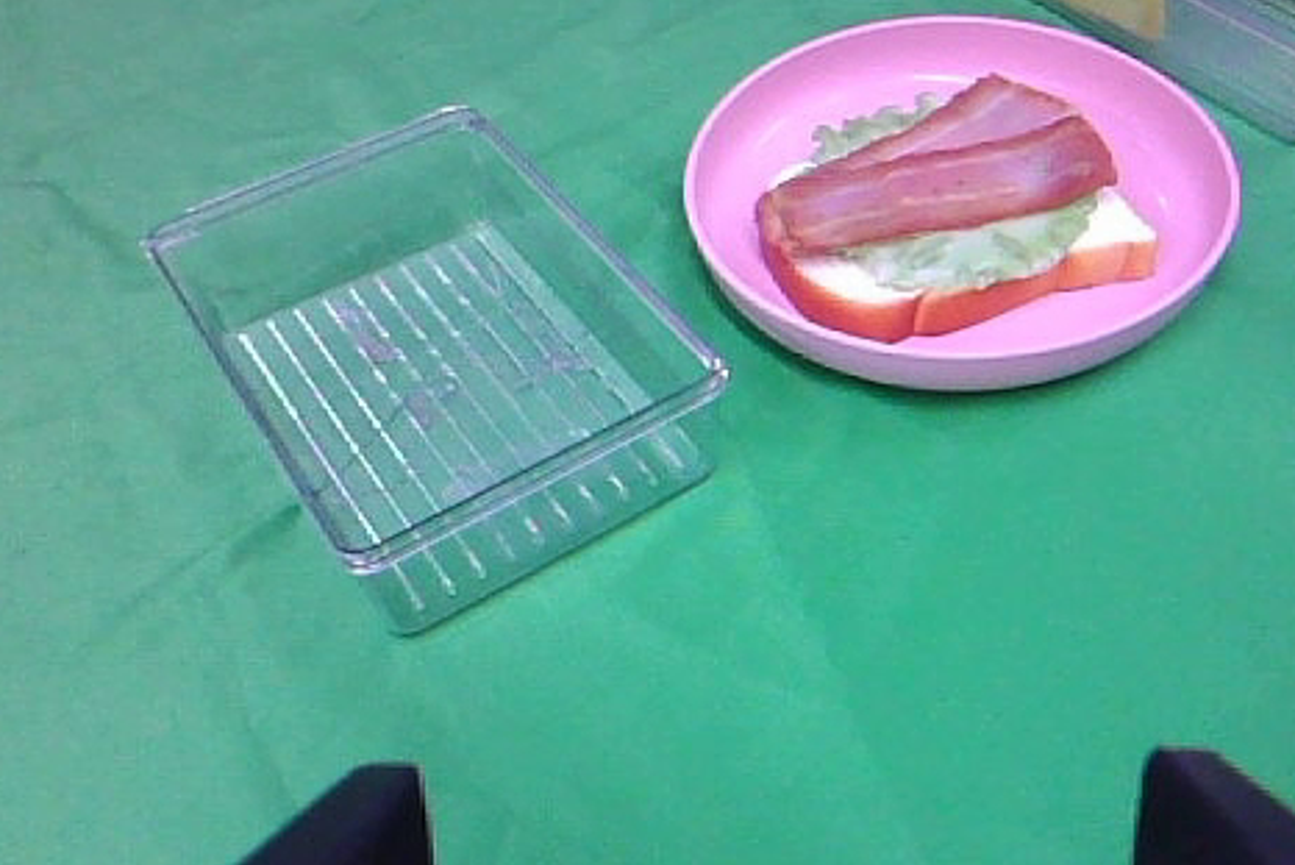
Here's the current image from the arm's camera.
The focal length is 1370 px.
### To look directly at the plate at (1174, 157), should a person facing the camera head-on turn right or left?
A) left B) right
A

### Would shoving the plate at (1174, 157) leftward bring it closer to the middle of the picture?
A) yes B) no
A

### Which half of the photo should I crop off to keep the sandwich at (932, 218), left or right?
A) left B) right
A

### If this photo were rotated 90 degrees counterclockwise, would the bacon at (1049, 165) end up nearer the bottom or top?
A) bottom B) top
B

